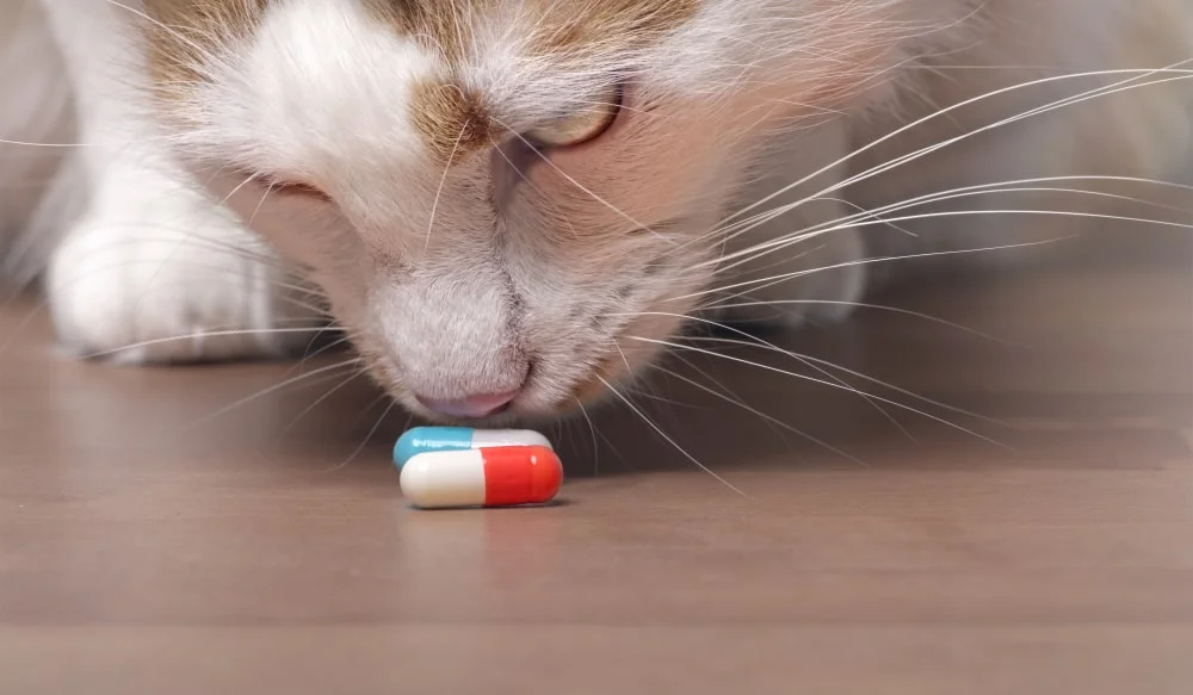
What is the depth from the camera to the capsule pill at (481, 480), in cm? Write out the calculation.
Edges: (399, 482), (562, 472)
Real size across the line of sight: about 2.0 cm
Apparent size = sqrt((562 - 399)^2 + (482 - 472)^2) = 163 px
Focal length: about 2670 px
Depth = focal length * real size / apparent size = 2670 * 2.0 / 163 = 32.8 cm
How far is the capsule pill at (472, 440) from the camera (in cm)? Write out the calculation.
Edges: (392, 459), (545, 436)
Real size across the line of sight: about 2.0 cm
Apparent size = sqrt((545 - 392)^2 + (459 - 436)^2) = 155 px
Depth = focal length * real size / apparent size = 2670 * 2.0 / 155 = 34.5 cm
